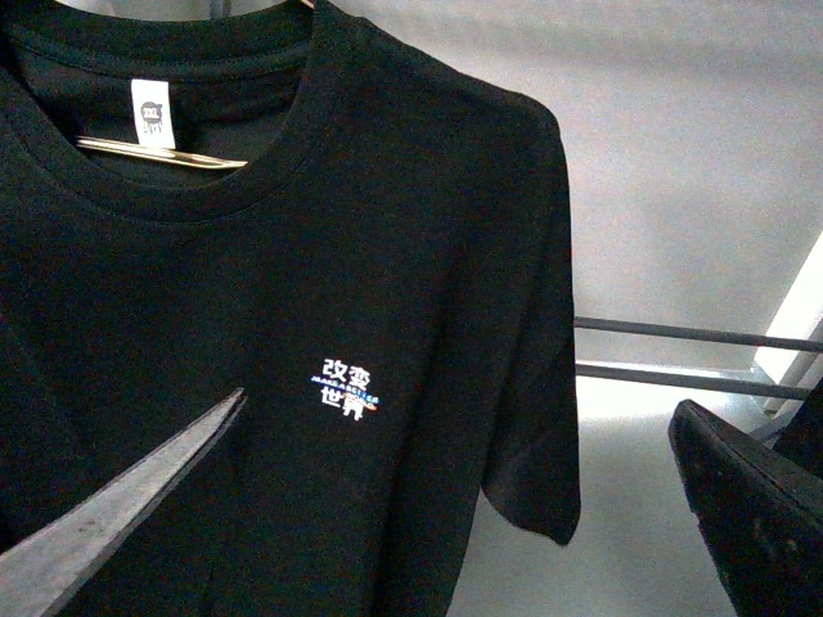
Give the lateral move that would center the gripper on the black shirt located at <320, 282>.

0.060 meters to the left

Distance of the black shirt located at <320, 282> from the lens?

0.285 meters

